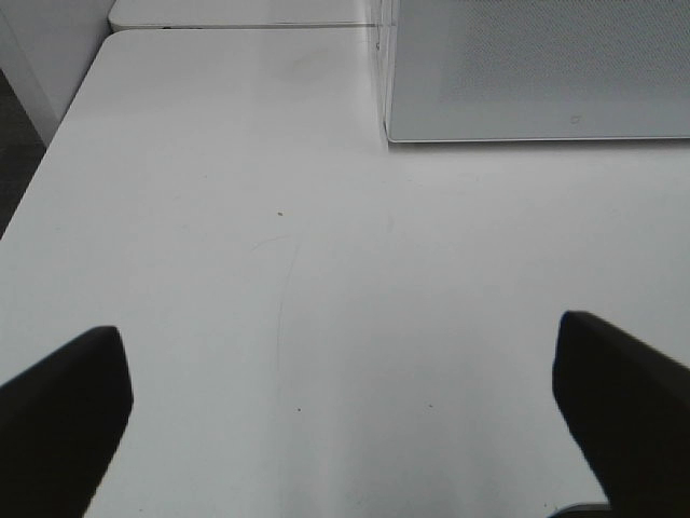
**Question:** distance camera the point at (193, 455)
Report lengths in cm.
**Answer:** 34.6 cm

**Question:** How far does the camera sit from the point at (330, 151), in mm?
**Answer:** 540 mm

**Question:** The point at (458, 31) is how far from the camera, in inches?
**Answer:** 17.0 in

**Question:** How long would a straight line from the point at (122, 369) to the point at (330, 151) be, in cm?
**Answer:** 43.8 cm

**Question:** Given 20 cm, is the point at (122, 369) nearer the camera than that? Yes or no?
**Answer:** yes

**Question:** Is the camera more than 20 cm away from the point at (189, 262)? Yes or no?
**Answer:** yes

